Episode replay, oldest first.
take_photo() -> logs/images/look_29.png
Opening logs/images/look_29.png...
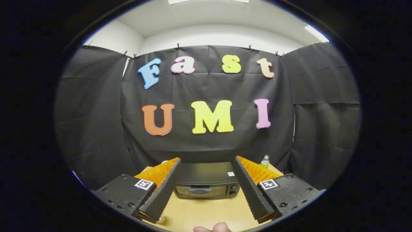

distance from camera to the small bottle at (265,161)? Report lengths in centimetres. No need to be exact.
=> The small bottle at (265,161) sits about 57 centimeters away.
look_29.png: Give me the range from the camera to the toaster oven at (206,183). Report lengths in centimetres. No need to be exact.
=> Estimated at 39 centimeters.
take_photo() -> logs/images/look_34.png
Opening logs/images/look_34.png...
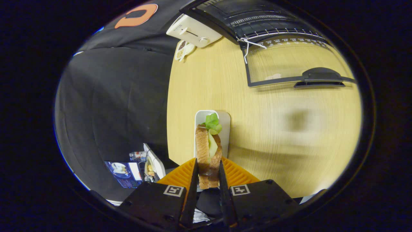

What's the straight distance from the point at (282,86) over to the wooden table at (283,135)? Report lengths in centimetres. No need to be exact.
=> Looks like 10 centimeters.
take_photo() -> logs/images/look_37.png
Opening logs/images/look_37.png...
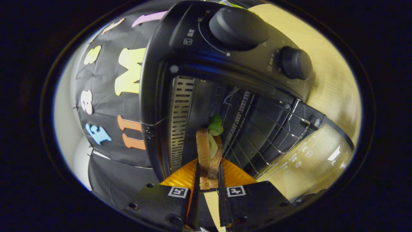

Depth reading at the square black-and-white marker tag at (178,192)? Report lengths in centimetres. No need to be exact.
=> I'd estimate 5 centimeters.
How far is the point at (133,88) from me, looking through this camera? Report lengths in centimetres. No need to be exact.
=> Looks like 46 centimeters.
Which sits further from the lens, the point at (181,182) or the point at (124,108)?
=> I think the point at (124,108).
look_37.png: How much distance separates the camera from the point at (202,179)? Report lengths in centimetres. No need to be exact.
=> Maybe 11 centimeters.
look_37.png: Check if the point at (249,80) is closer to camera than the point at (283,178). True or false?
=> True.
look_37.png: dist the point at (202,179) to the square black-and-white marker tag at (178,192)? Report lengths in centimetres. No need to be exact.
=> Just about 6 centimeters.
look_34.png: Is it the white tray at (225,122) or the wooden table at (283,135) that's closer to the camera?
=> The closer one is the wooden table.
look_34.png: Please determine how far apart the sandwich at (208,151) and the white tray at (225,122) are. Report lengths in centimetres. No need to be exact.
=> Just about 9 centimeters.
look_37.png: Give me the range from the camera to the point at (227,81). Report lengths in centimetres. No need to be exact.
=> 7 centimeters from the camera.
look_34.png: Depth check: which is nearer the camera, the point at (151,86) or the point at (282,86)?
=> It looks like the point at (282,86) is nearer.
